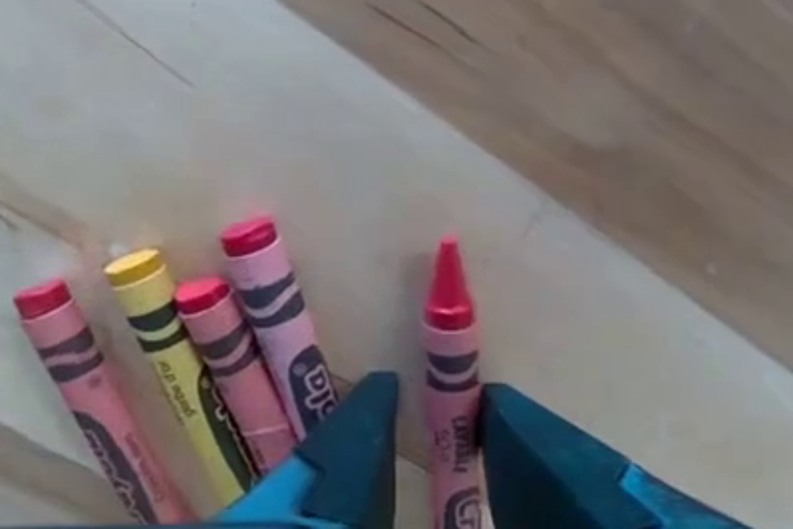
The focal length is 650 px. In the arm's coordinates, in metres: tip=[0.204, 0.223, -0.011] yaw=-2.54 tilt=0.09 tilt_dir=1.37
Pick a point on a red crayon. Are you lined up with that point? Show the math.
Red crayon: pixel (448, 337)
Going straight down, the gripper lands at: (451, 405)
Error right in the picture ~ -0.001 m
Error up in the picture ~ 0.016 m
Picture right, in the arm's axes = (cos(yaw), sin(yaw)) = (cos(-2.54), sin(-2.54)) = (-0.824, -0.566)
Picture up, in the arm's axes = (-sin(yaw), cos(yaw)) = (0.566, -0.824)
Move = error right * picture right + error up * picture up = -0.001 * (-0.824, -0.566) + 0.016 * (0.566, -0.824) = (0.010, -0.013) m
Target = tip + move = (0.204, 0.223) + (0.010, -0.013) = (0.214, 0.210) m
Distance to move = sqrt(0.010**2 + (-0.013)**2) = 0.016 m
Lined up (within 0.02 m)? 0.016 < 0.02, so yes
